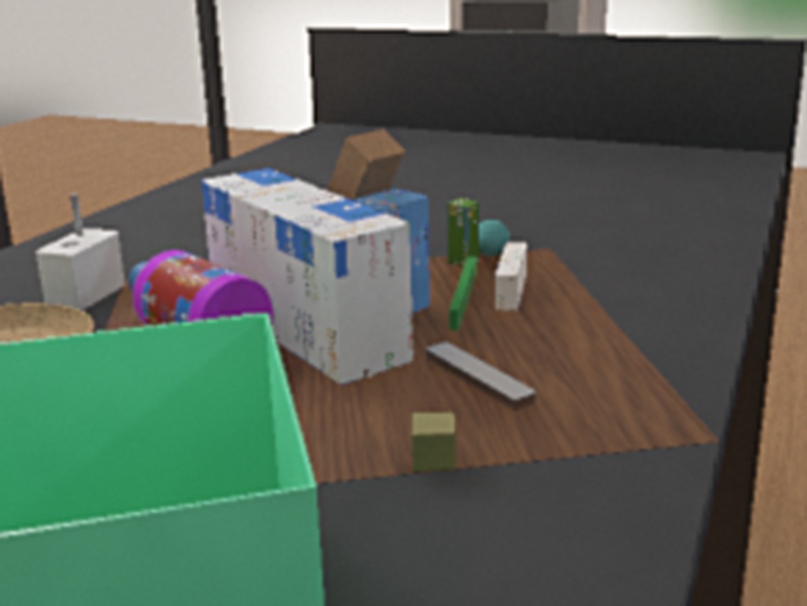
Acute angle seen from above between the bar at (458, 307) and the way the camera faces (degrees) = 11
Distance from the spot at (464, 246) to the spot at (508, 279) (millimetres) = 118
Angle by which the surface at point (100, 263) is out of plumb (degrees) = 0
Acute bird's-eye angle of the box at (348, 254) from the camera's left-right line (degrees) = 55
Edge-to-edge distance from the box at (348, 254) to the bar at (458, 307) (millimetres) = 61
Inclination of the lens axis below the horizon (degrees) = 22
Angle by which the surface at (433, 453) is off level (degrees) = 90
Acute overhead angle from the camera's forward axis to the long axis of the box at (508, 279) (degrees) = 12
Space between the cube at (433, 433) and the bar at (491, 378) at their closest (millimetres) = 67
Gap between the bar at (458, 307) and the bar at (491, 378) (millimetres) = 45
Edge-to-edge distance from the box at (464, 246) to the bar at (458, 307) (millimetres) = 18
